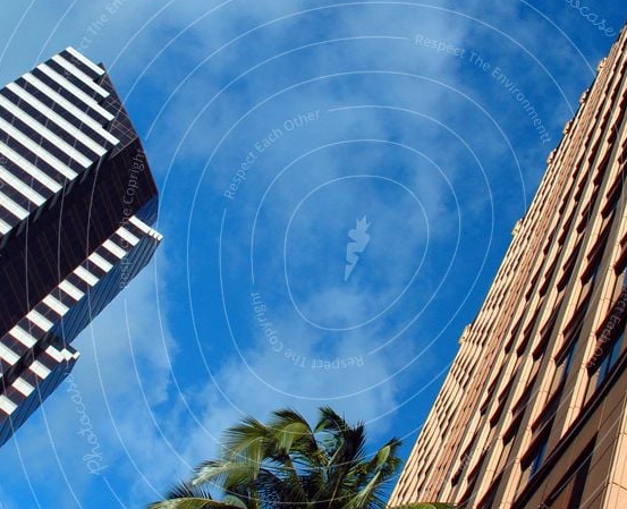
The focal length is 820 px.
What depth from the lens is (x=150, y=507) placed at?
1852 cm

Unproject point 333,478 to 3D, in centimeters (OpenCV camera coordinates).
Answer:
(48, 526, 1908)

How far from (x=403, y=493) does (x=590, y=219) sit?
93.3 feet

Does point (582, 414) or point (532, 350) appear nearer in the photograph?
point (582, 414)

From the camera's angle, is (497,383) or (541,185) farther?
(541,185)

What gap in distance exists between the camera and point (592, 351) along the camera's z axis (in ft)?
66.0

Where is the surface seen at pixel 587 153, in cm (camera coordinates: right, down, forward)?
(1431, -526, 4234)

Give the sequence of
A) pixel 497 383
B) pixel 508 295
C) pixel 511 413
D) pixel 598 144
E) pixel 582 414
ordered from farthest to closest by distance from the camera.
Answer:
pixel 508 295 > pixel 598 144 > pixel 497 383 > pixel 511 413 > pixel 582 414

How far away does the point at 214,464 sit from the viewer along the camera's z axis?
1916 cm

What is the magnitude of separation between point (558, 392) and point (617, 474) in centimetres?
818

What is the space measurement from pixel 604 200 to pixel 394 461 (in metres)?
14.3

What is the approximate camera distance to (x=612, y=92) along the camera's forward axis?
4434 centimetres

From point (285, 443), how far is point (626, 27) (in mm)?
46960

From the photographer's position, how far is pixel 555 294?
3060 centimetres

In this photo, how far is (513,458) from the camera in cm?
2252

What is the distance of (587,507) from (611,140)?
1012 inches

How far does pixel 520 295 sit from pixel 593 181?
8.18 meters

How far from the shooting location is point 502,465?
24.6m

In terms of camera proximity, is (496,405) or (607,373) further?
(496,405)

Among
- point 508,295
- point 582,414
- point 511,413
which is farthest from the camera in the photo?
point 508,295

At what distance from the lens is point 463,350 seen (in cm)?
6282

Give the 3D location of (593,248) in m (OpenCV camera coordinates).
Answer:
(9.35, -0.19, 27.02)

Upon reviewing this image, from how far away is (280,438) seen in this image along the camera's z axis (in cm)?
1949
